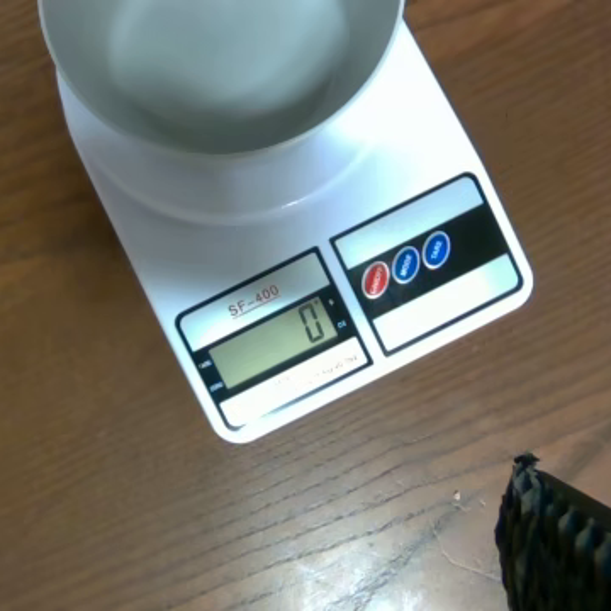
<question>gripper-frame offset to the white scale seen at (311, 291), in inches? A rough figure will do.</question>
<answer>right 1in, then down 1in, then forward 6in</answer>
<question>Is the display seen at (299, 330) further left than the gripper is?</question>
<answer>no</answer>
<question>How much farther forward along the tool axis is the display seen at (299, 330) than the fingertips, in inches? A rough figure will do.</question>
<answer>~5in</answer>
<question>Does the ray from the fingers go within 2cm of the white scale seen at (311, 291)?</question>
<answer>no</answer>
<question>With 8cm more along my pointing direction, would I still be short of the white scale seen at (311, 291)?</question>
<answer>yes</answer>
